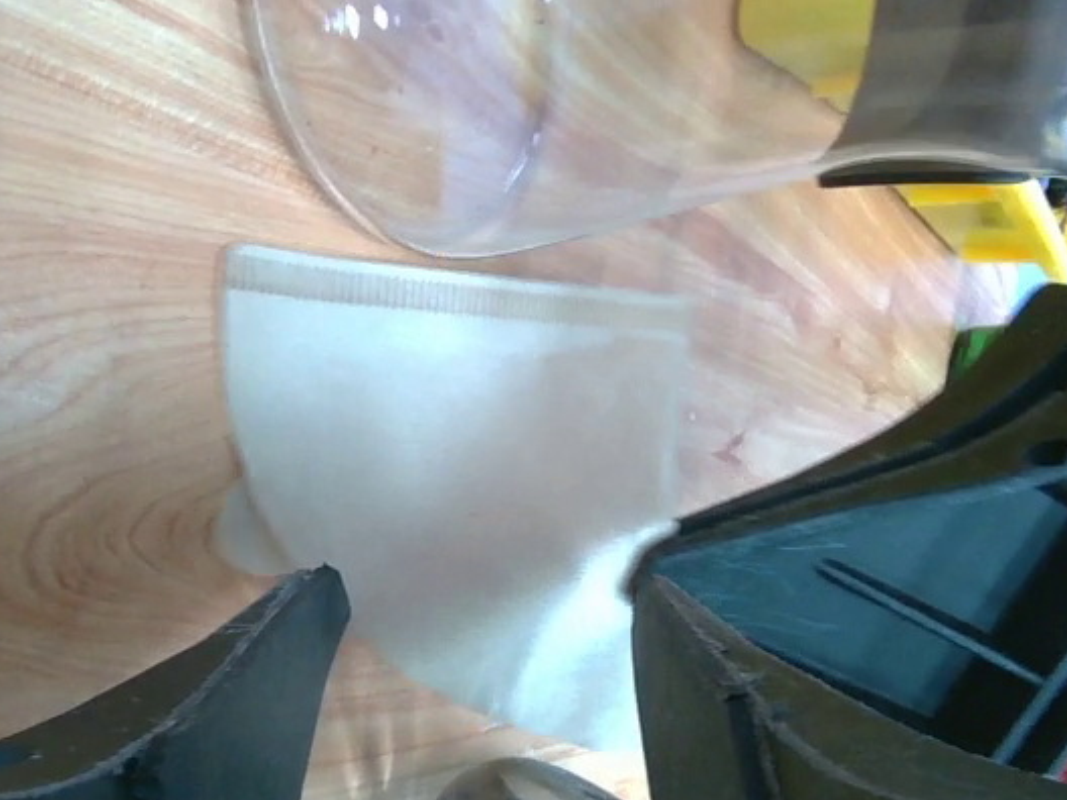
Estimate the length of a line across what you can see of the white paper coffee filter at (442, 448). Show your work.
Physical size: about 9.1 cm
Edge pixels: (415, 677), (463, 274)
Size in the image = sqrt((463 - 415)^2 + (677 - 274)^2) = 406 px
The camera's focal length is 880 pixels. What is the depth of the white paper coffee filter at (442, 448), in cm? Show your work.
Depth = focal length * physical size / size in the image = 880 * 9.1 / 406 = 19.7 cm
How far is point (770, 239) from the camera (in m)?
0.315
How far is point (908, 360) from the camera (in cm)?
48.8
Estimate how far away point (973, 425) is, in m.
0.179
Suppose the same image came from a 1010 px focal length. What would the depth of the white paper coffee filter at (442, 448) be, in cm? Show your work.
Depth = focal length * physical size / size in the image = 1010 * 9.1 / 406 = 22.6 cm
